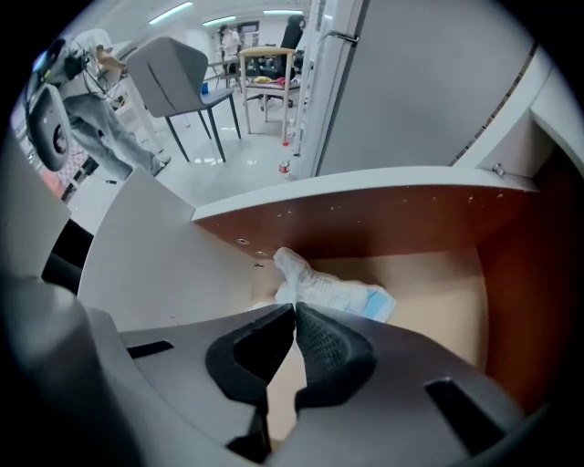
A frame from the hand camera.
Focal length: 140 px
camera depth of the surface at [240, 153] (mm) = 1019
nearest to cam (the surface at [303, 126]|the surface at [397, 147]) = surface at [397, 147]
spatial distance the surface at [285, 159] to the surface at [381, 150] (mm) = 591
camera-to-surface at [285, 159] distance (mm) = 825
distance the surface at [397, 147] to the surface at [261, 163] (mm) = 897
